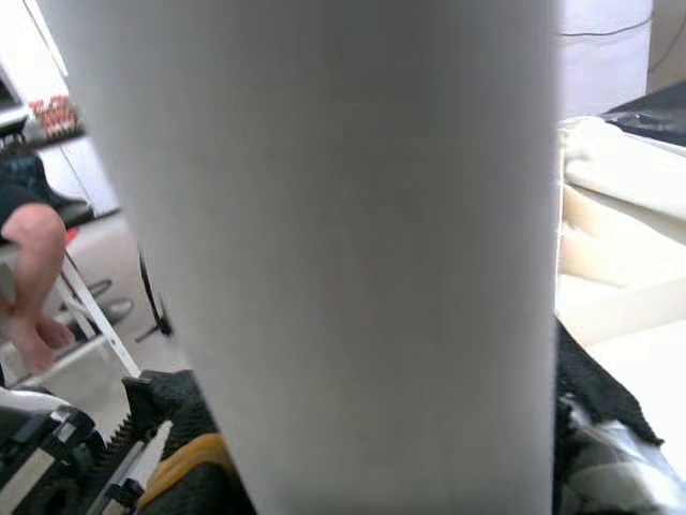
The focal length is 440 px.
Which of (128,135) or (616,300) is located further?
(616,300)

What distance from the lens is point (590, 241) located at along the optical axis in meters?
0.307

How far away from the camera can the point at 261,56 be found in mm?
41

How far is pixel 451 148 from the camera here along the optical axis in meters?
0.046

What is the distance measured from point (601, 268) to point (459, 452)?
10.74 inches

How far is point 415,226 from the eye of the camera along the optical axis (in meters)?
0.048

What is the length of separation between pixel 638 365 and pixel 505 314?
217 millimetres

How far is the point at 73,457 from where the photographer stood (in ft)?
0.456

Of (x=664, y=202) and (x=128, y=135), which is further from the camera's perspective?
(x=664, y=202)

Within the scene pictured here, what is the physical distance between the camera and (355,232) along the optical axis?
4.8 centimetres

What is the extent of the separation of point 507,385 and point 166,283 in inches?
1.89

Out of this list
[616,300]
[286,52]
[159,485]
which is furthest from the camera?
[616,300]

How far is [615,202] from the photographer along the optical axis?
1.126 ft

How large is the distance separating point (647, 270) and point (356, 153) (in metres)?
0.299

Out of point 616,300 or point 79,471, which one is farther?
point 616,300

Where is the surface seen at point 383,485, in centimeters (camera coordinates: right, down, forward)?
(0.6, 3.4, 6.3)

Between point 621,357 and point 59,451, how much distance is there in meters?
0.251

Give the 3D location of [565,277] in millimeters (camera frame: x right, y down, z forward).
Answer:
(150, 16, 293)

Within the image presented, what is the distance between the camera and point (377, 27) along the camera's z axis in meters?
0.041

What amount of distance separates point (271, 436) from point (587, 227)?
33.2 centimetres

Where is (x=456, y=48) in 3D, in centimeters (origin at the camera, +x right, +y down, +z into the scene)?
(1.1, -2.0, 4.3)

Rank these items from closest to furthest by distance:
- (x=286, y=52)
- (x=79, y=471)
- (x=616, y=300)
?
(x=286, y=52)
(x=79, y=471)
(x=616, y=300)

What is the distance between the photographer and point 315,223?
1.88 inches
